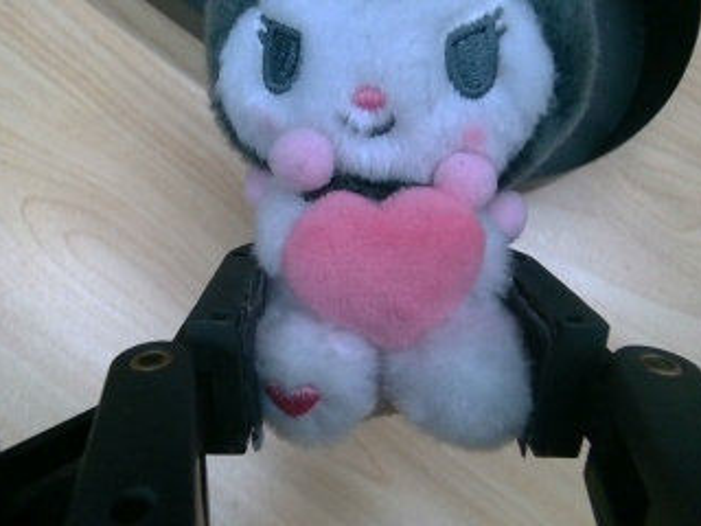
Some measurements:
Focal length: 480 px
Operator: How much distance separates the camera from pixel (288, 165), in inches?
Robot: Roughly 2.5 in.
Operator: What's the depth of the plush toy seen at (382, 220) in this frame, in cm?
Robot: That's 6.1 cm.
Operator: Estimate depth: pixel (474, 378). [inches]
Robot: 2.5 in, roughly.
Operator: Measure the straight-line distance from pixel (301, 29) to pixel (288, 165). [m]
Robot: Estimated: 0.019 m.
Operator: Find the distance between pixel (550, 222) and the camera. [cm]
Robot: I'd say 19.4 cm.
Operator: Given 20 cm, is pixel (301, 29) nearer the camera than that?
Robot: Yes.
